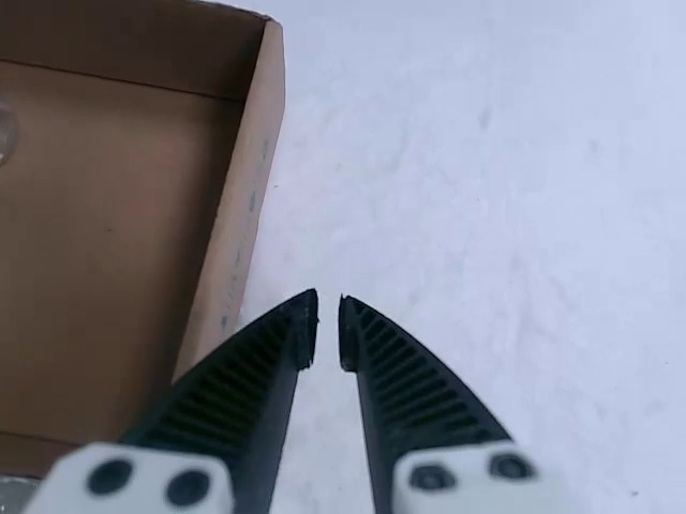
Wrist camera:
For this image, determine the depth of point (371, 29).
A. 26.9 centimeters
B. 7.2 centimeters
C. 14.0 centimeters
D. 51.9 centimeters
A. 26.9 centimeters

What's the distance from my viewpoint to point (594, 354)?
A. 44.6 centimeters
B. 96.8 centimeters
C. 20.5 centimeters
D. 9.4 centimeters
C. 20.5 centimeters

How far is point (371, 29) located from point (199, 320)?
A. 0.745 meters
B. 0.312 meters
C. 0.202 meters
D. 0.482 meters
C. 0.202 meters

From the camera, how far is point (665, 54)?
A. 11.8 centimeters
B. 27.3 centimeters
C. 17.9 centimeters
B. 27.3 centimeters

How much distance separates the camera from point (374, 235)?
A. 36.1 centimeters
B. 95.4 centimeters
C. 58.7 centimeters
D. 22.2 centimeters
D. 22.2 centimeters

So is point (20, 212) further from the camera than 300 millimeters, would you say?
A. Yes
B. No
B. No

